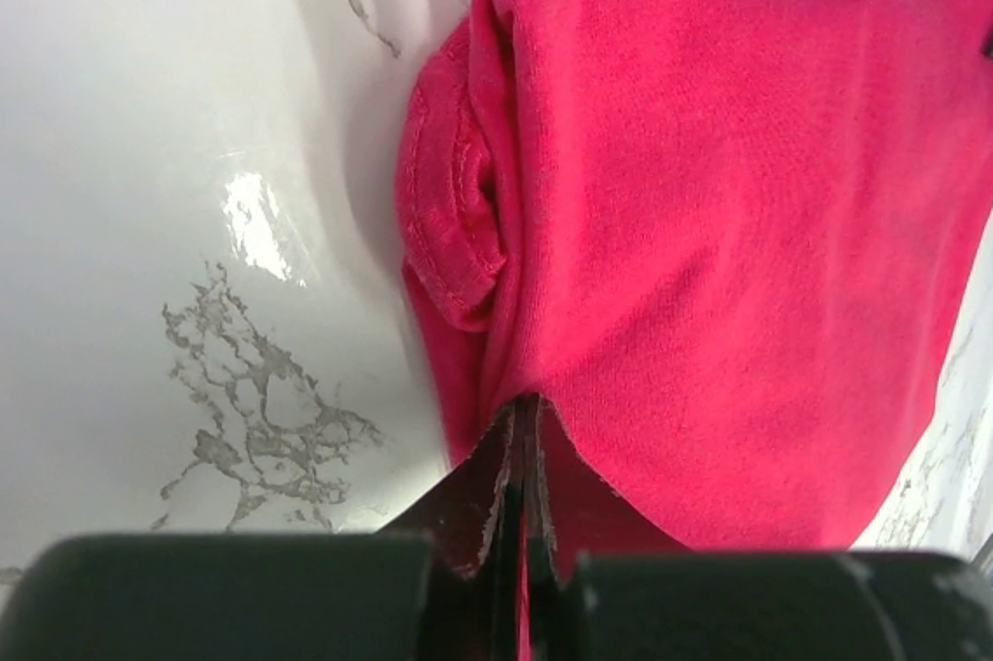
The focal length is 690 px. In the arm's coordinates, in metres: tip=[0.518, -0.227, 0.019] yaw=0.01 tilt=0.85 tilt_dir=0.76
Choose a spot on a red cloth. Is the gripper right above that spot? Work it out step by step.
Red cloth: at (700, 177)
Going straight down, the gripper lands at: (502, 401)
Gap right in the picture ~ 0.042 m
Gap up in the picture ~ 0.049 m
Picture right, in the arm's axes = (cos(yaw), sin(yaw)) = (cos(0.01), sin(0.01)) = (1.000, 0.010)
Picture up, in the arm's axes = (-sin(yaw), cos(yaw)) = (-0.010, 1.000)
Move = gap right * picture right + gap up * picture up = 0.042 * (1.000, 0.010) + 0.049 * (-0.010, 1.000) = (0.042, 0.049) m
New position = tip + move = (0.518, -0.227) + (0.042, 0.049) = (0.560, -0.178) m
Distance to move = sqrt(0.042**2 + 0.049**2) = 0.065 m
Lined up (within 0.02 m)? 0.065 >= 0.02, so no
